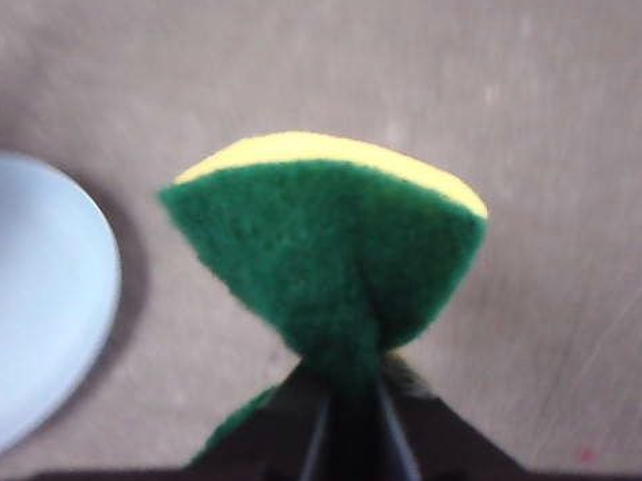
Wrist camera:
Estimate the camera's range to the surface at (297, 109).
452 mm
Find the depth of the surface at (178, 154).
432 mm
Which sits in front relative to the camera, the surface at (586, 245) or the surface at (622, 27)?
the surface at (586, 245)
